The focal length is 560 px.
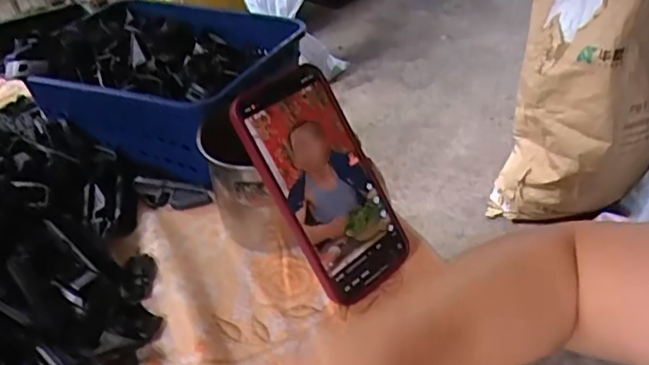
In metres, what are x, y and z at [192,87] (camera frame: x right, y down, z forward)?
(-0.104, -0.075, 0.442)

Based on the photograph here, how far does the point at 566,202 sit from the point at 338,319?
4.170 feet

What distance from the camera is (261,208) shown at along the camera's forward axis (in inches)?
16.15

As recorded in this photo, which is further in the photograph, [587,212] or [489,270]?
[587,212]

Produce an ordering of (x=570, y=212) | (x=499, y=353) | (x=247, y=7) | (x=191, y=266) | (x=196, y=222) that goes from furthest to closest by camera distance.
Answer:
(x=570, y=212) → (x=247, y=7) → (x=196, y=222) → (x=191, y=266) → (x=499, y=353)

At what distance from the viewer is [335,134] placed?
38.7 cm

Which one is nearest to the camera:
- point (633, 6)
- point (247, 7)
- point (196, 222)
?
point (196, 222)

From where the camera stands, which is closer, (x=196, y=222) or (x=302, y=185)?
(x=302, y=185)

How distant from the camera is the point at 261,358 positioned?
0.367 metres

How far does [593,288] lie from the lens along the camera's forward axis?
1.222 ft

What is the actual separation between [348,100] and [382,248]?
1063 millimetres

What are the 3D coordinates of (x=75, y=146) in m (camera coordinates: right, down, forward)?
(-0.224, -0.032, 0.508)

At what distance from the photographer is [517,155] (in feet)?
4.458

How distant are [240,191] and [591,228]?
24.5 centimetres

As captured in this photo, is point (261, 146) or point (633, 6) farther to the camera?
point (633, 6)

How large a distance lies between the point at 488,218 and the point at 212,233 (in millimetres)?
1164

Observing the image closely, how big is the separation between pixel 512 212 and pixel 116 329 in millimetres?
1268

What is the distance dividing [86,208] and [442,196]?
116.3 cm

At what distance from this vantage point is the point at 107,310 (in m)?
0.387

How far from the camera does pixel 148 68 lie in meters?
0.462

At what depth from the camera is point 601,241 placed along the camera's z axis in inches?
15.06

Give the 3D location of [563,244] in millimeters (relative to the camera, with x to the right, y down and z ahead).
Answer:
(163, 42, 384)

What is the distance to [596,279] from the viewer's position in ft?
1.229
